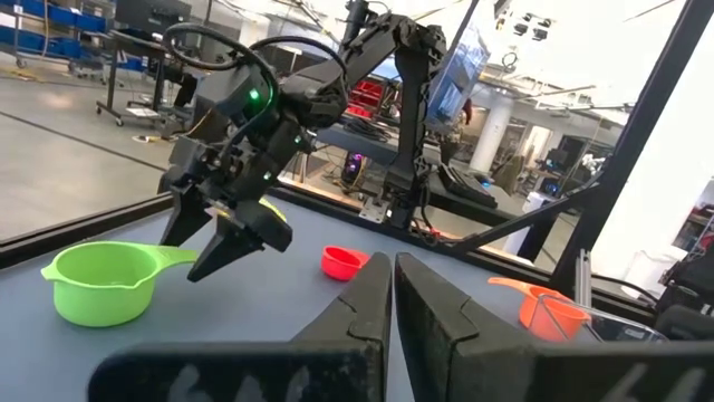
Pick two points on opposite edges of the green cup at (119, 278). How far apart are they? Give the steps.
Real size ~ 7.9 cm
Opposite edges: (119, 242), (119, 323)
Size in the image = 323 - 242 = 81 px
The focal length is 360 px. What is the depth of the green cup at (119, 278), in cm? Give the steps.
Distance from the camera = focal length * real size / size in the image = 360 * 7.9 / 81 = 35.1 cm
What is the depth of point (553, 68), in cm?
400.1
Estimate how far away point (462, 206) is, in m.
1.105
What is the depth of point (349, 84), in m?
0.470
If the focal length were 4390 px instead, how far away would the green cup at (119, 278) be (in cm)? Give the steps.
Distance from the camera = focal length * real size / size in the image = 4390 * 7.9 / 81 = 428.2 cm
